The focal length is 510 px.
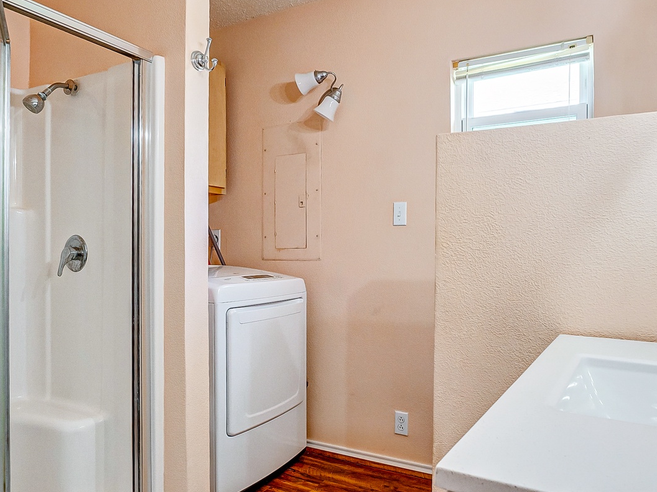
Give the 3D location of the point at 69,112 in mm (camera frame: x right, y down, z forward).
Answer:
(-938, -486, 1885)

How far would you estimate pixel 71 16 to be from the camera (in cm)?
222

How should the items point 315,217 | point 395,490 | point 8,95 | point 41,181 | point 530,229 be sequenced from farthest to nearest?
point 315,217 > point 395,490 > point 41,181 > point 530,229 > point 8,95

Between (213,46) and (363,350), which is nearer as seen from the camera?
(363,350)

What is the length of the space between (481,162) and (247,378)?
1.35 m

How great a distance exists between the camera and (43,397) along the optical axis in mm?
1893

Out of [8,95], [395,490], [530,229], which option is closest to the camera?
[8,95]

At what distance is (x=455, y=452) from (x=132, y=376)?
1515 mm

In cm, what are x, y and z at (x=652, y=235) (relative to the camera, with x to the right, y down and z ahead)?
(77, -3, 117)

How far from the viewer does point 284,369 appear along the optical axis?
7.78ft

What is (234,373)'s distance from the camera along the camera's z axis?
2.09 metres

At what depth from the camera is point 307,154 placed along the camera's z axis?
2.70 metres

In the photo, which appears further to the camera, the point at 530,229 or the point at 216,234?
the point at 216,234

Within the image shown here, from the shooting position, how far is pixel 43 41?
82.7 inches

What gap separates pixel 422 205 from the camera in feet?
7.77

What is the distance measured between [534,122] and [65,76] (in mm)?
1928

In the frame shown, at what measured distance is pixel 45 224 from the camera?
73.1 inches

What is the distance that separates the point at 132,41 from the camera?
193cm

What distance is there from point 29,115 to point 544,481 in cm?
198

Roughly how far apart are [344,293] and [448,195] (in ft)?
4.24

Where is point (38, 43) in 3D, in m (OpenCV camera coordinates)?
(-1.19, -0.84, 2.15)

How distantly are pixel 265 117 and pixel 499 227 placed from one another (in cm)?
185

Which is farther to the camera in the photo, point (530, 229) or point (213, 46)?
point (213, 46)
